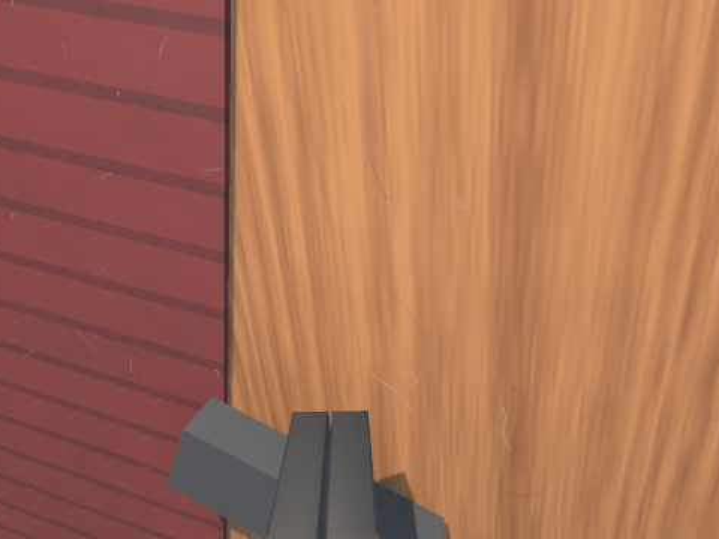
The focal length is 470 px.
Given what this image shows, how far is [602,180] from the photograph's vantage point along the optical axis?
10.2cm

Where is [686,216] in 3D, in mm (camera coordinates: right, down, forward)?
(72, -12, 100)

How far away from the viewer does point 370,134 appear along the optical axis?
0.370 ft

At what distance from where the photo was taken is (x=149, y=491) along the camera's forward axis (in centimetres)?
19.1

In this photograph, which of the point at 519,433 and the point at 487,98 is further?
the point at 519,433

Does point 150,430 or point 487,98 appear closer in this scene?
point 487,98

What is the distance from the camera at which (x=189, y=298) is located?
14.5cm

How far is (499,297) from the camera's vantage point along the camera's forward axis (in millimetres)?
120

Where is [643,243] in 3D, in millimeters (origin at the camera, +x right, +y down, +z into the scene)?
(65, -6, 105)

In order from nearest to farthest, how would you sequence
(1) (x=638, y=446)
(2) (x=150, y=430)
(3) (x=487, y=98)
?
1. (3) (x=487, y=98)
2. (1) (x=638, y=446)
3. (2) (x=150, y=430)

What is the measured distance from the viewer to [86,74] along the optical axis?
125 mm

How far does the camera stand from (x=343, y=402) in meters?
0.15

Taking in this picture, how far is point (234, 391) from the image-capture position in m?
0.16

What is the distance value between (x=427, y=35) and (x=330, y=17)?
0.89 inches

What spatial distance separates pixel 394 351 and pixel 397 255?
3.0 cm

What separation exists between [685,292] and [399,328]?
2.77 inches

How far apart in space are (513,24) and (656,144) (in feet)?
0.13
